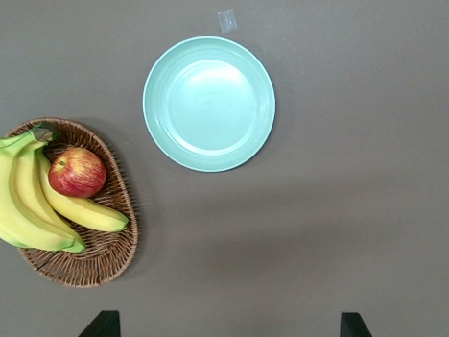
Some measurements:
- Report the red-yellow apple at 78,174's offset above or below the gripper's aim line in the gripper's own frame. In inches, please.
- Shift 1.5 in up.
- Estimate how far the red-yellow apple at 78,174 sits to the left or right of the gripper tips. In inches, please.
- About 9.5 in left, I think.
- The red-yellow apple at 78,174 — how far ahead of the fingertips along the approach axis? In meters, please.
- Around 0.364 m forward.
